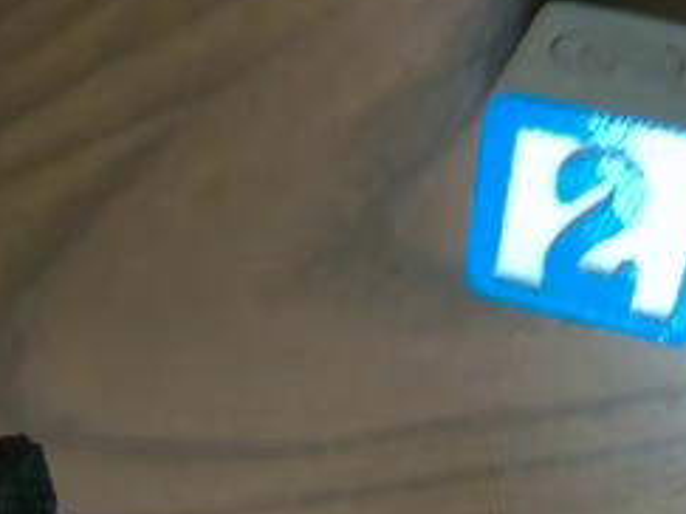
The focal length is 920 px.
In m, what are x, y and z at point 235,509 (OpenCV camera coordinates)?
(-0.023, 0.056, 0.218)

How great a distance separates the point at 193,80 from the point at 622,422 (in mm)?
94

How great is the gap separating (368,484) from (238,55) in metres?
0.095

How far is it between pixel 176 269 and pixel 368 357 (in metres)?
0.040

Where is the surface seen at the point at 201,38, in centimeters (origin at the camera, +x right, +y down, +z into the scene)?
(-2.2, -3.5, 14.8)

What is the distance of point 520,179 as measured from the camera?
10.4 centimetres

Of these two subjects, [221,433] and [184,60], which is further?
[221,433]

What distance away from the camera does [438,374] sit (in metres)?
0.170

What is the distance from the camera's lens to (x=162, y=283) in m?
0.184

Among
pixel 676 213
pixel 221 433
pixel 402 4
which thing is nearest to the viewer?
pixel 676 213

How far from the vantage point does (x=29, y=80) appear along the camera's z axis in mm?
167

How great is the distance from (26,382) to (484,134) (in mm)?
150

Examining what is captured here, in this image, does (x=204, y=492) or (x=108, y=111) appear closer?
(x=108, y=111)

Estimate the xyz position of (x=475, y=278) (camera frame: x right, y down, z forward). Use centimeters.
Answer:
(1.7, 0.3, 11.4)

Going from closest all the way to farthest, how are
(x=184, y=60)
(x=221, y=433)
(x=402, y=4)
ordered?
(x=402, y=4)
(x=184, y=60)
(x=221, y=433)

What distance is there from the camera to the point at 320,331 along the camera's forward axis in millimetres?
175

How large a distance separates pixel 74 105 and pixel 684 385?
0.378 ft

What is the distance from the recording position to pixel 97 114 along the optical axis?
0.165 metres

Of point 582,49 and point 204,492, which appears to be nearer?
point 582,49

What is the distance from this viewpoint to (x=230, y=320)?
7.19 inches

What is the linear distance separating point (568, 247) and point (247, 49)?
0.065 metres

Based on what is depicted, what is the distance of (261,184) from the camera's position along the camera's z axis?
0.160 metres

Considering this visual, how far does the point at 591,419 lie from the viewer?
0.532 ft
